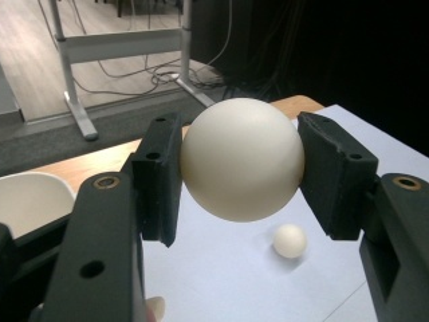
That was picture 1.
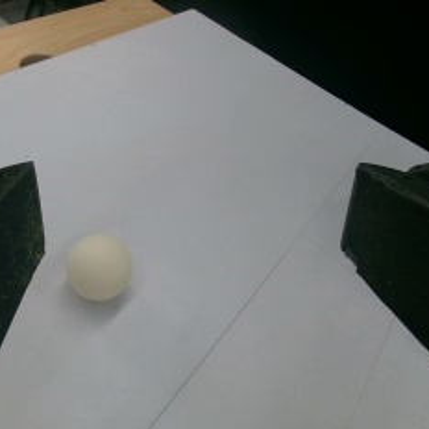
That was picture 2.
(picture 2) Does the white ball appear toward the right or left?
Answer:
Left.
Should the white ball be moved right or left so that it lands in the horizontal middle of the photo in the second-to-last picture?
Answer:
Left.
